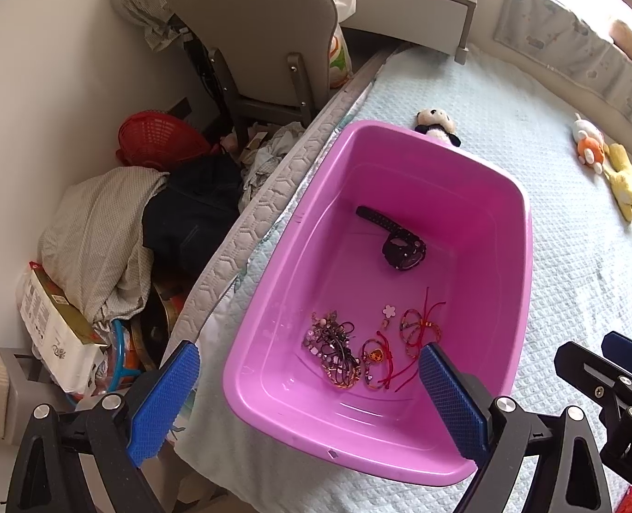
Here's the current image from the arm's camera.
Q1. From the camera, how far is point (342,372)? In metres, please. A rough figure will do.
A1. 0.37 metres

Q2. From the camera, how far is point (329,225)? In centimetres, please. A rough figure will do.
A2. 36 centimetres

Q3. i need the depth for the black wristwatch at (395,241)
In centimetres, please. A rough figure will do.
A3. 43 centimetres

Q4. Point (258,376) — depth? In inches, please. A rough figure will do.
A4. 10 inches

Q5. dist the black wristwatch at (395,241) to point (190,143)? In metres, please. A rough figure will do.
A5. 0.68 metres

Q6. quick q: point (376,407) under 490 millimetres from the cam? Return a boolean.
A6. true

